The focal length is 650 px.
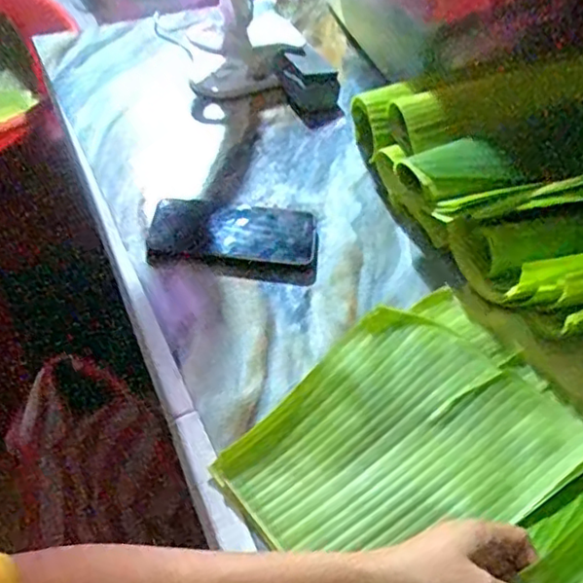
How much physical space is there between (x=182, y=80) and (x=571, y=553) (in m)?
0.639

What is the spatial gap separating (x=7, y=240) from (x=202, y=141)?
0.392m

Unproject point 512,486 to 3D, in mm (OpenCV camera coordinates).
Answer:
(170, 150, 502)

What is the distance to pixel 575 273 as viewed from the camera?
565mm

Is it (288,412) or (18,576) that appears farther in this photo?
(288,412)

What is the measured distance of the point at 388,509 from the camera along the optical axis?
486 millimetres

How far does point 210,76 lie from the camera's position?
31.05 inches

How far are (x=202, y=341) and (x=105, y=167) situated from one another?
25.7 centimetres

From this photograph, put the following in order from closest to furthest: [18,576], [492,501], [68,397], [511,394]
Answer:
[18,576] → [492,501] → [511,394] → [68,397]

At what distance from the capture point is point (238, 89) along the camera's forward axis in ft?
2.559

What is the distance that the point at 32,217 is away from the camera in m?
0.935

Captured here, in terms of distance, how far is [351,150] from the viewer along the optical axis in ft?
2.451

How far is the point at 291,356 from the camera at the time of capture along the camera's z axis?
569mm

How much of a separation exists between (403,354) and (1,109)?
760 millimetres

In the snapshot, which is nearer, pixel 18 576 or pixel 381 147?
pixel 18 576

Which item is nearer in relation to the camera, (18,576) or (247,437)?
(18,576)

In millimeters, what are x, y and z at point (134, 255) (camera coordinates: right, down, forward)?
(-154, -35, 637)

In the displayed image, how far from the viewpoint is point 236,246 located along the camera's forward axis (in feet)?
2.058

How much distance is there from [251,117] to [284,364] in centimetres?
34.2

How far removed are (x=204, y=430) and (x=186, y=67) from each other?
48.1 cm

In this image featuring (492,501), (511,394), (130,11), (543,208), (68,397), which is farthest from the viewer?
(68,397)

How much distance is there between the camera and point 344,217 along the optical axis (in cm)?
68.5

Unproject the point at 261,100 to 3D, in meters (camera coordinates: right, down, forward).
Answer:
(-0.036, -0.226, 0.779)
